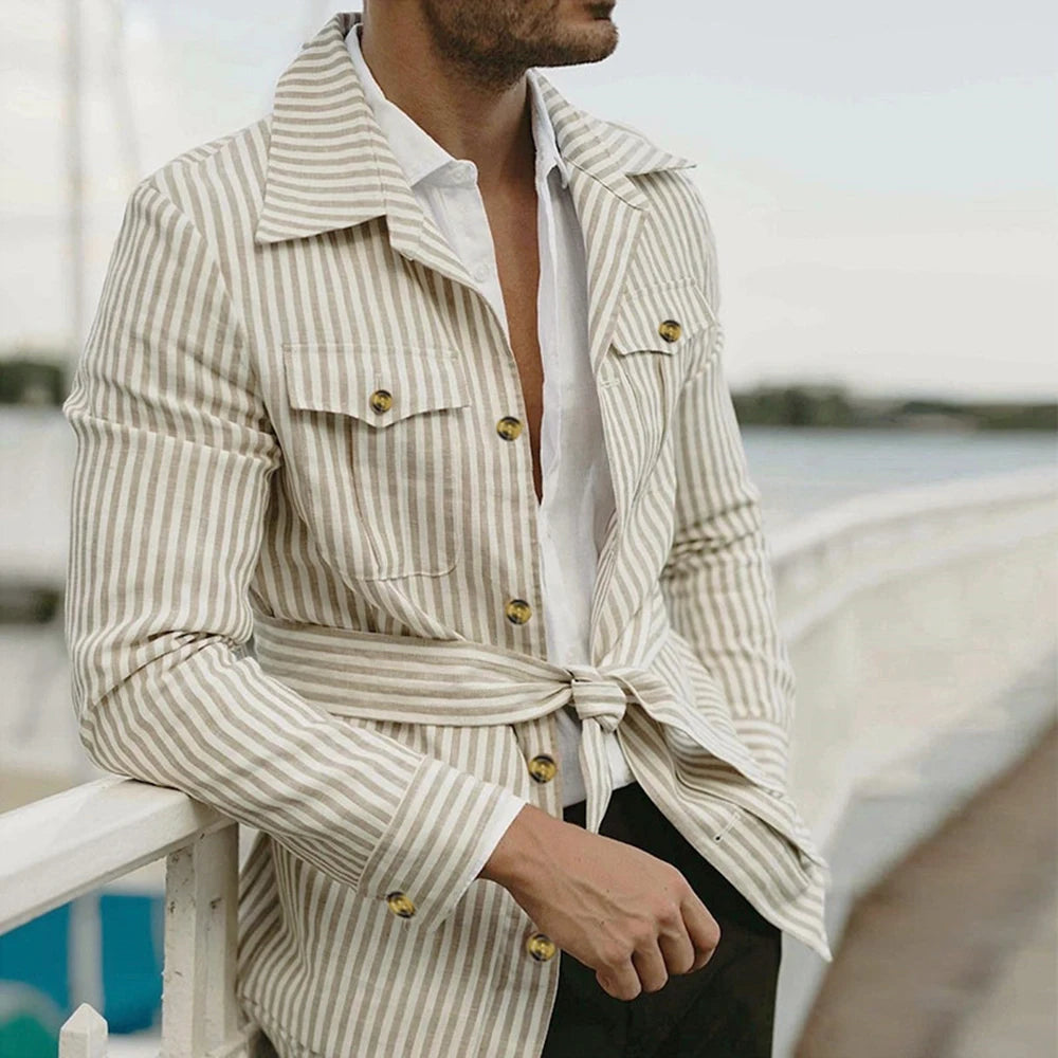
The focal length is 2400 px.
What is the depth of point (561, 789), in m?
1.646
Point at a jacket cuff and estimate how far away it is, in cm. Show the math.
Position in the image: (436, 843)
Endpoints: (387, 913), (480, 780)
Size in pixels = sqrt((480 - 387)^2 + (913 - 780)^2) = 162 px
Real size: about 10.4 cm
Depth = focal length * real size / size in pixels = 2400 * 10.4 / 162 = 154.1 cm
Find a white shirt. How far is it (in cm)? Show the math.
Position in the image: (562, 376)
Endpoints: (359, 33), (625, 782)
Size in pixels = sqrt((625 - 359)^2 + (782 - 33)^2) = 795 px
Real size: about 56.9 cm
Depth = focal length * real size / size in pixels = 2400 * 56.9 / 795 = 171.8 cm
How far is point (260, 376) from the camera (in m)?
1.578
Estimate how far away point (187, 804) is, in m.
1.560
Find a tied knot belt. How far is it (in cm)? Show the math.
Position in the image: (478, 690)
Endpoints: (254, 643), (774, 787)
Size in pixels = sqrt((774 - 254)^2 + (787 - 643)^2) = 540 px
Real size: about 37.0 cm
Depth = focal length * real size / size in pixels = 2400 * 37.0 / 540 = 164.4 cm
